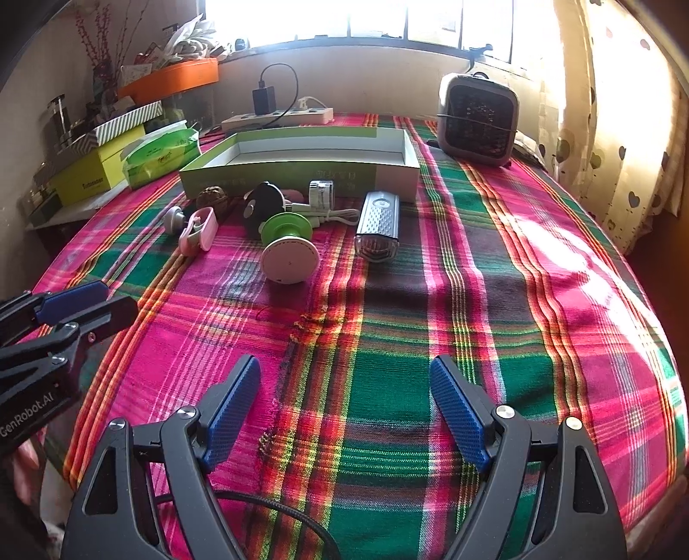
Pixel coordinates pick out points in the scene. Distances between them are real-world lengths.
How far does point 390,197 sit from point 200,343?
0.536 ft

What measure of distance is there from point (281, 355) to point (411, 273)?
93mm

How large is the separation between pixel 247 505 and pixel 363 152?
363mm

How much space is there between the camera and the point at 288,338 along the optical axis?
132 mm

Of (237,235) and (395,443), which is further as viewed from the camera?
(237,235)

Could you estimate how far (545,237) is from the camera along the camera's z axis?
198 mm

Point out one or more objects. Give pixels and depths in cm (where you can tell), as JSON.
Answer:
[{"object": "orange tray", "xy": [172, 79]}, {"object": "dark grille", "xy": [477, 119], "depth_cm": 27.3}]

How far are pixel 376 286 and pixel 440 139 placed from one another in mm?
300

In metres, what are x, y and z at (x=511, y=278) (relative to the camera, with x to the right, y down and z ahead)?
(0.113, -0.007, 0.153)

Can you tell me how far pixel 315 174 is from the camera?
21.3 centimetres

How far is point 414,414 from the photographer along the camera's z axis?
4.08 inches

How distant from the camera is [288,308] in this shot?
0.477 ft

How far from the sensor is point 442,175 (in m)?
0.277

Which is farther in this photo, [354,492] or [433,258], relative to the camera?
[433,258]

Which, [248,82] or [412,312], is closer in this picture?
[412,312]

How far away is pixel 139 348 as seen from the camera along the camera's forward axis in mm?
123

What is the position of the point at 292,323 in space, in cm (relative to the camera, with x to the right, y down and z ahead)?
(-2.7, 1.8, 13.9)

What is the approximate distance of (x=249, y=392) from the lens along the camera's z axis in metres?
0.098
